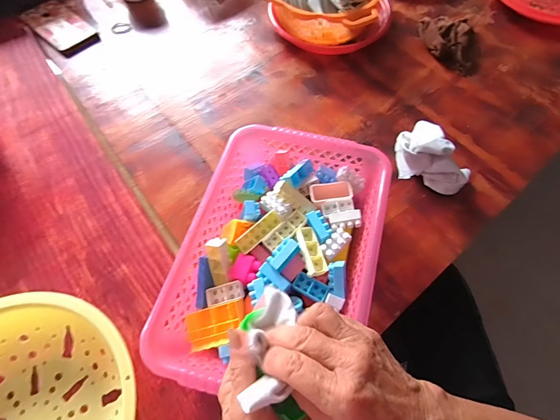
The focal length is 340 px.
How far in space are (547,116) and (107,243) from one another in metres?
0.715

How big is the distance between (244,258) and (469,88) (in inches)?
18.63

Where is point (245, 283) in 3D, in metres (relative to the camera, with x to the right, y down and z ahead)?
(-0.037, 0.084, 0.410)

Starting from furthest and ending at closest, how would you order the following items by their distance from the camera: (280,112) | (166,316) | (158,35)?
(158,35)
(280,112)
(166,316)

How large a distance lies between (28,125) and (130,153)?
0.179 meters

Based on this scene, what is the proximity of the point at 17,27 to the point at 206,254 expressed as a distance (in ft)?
2.111

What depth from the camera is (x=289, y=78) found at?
58.2cm

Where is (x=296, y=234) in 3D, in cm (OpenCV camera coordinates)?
(2.3, 2.9, 41.8)

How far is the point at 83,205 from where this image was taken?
52.1 cm

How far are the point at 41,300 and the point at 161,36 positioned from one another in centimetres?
52.5

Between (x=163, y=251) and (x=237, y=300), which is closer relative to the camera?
(x=237, y=300)

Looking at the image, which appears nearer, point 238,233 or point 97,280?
point 238,233

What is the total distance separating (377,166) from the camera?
428mm

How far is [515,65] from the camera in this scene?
560 millimetres

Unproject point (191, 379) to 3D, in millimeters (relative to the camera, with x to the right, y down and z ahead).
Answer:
(-81, 158, 344)

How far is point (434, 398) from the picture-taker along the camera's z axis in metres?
0.248

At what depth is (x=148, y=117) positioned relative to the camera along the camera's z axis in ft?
1.911

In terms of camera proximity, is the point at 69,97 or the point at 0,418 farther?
the point at 69,97

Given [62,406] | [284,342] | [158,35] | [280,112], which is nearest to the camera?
[284,342]

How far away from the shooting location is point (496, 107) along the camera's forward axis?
1.724 ft

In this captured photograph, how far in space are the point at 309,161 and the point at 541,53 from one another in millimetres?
524

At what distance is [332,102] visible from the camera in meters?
0.558

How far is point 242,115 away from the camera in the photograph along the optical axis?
22.36 inches
